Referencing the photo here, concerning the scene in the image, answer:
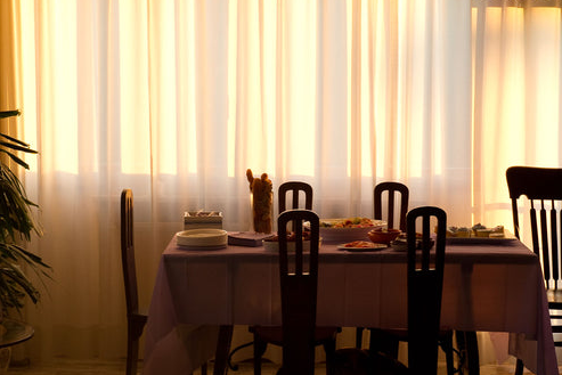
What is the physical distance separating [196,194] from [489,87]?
67.5 inches

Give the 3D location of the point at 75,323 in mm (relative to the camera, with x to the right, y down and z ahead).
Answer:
(-1151, 762, 4972)

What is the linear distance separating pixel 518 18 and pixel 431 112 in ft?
2.27

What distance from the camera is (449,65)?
4728 mm

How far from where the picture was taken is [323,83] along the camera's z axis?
15.7ft

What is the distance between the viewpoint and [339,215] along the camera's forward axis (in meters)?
4.85

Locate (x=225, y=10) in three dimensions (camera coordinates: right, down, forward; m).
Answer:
(-0.30, -0.96, 4.80)

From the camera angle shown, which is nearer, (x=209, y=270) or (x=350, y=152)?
(x=209, y=270)

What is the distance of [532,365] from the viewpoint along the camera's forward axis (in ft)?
12.1

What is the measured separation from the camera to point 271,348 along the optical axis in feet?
15.8

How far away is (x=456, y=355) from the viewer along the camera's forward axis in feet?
15.8

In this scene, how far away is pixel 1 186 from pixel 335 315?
144 centimetres

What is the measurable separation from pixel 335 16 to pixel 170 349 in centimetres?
206

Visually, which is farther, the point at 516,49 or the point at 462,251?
the point at 516,49

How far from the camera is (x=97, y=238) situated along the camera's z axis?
4917mm

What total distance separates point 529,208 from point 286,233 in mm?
1841

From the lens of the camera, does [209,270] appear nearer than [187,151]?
Yes

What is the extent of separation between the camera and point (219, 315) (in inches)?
146

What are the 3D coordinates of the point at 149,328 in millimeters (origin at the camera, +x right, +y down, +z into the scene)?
(-540, 583, 3637)

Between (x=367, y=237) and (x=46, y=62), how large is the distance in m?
2.07

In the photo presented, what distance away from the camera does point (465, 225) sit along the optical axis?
478 centimetres
